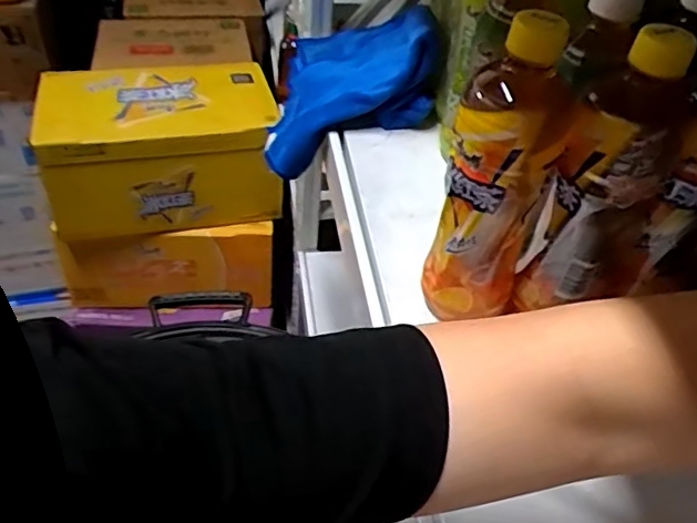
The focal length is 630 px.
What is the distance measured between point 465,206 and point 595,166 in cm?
7.9

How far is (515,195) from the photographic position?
1.234 ft

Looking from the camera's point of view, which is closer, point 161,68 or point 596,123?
point 596,123

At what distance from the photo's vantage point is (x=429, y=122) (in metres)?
0.64

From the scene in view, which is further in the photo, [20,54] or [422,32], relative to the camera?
[20,54]

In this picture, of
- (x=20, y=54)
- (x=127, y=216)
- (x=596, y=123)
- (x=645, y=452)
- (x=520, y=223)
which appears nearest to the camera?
(x=645, y=452)

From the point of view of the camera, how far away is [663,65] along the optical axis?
0.34 meters

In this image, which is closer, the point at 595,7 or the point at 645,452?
the point at 645,452

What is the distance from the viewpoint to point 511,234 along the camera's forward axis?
0.41 meters

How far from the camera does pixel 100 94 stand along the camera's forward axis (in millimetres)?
1080

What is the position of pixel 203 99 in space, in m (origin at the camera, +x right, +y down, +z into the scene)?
(-0.251, -0.281, 1.084)

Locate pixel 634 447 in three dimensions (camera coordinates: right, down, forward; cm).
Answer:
(10.9, 7.1, 23.8)

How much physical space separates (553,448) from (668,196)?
0.781 ft

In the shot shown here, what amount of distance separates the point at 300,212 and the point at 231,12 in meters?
0.61

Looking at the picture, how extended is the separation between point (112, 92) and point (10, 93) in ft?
1.34

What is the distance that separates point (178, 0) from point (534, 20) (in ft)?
4.21

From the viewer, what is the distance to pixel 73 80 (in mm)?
1101

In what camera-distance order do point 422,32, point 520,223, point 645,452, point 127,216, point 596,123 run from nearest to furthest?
point 645,452
point 596,123
point 520,223
point 422,32
point 127,216

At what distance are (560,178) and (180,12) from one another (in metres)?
1.19

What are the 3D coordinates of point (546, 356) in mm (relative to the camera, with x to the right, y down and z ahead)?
(74, 35, 234)

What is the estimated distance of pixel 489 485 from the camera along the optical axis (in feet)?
0.79

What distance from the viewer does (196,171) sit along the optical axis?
107.3 cm

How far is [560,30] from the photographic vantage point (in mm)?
324
